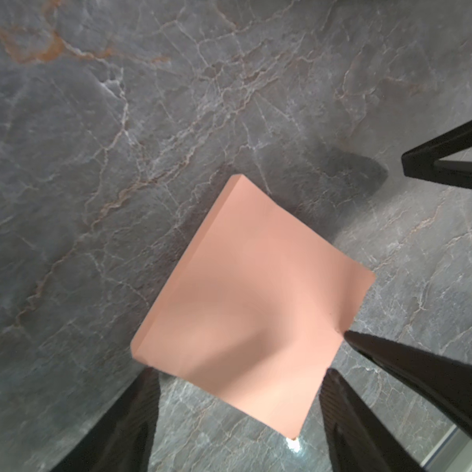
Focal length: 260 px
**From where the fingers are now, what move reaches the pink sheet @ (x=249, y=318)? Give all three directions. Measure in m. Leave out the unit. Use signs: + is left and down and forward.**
(-0.005, -0.011, +0.019)

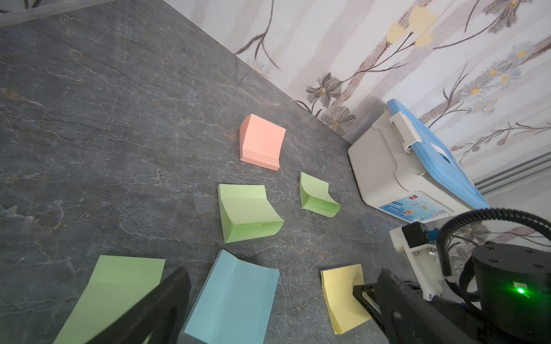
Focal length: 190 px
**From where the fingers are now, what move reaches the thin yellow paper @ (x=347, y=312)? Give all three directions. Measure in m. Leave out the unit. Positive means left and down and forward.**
(-0.104, +0.229, +0.109)

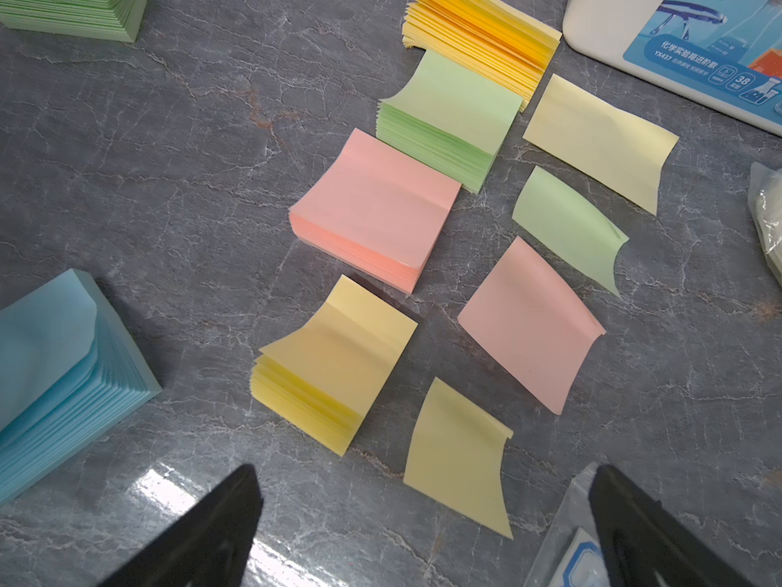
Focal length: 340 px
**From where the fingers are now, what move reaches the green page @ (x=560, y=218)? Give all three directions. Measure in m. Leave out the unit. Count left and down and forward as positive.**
(-0.090, -0.027, +0.163)

